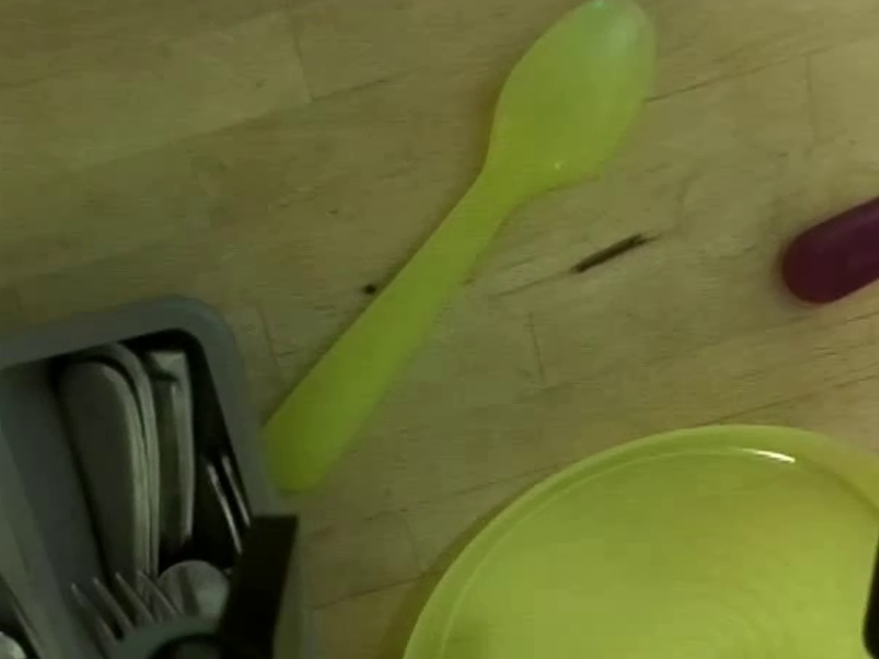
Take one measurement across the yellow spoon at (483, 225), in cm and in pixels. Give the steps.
Actual size ≈ 15.8 cm
Endpoints: (299, 492), (636, 5)
Size in pixels = √((636 - 299)² + (492 - 5)²) = 592 px
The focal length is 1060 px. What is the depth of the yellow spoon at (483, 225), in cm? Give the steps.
Distance = focal length · actual size / size in pixels = 1060 · 15.8 / 592 = 28.3 cm
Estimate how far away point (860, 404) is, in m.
0.312
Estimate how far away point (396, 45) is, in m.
0.270
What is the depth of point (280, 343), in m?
0.295
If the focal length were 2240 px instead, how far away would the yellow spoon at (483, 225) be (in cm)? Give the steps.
Distance = focal length · actual size / size in pixels = 2240 · 15.8 / 592 = 59.8 cm
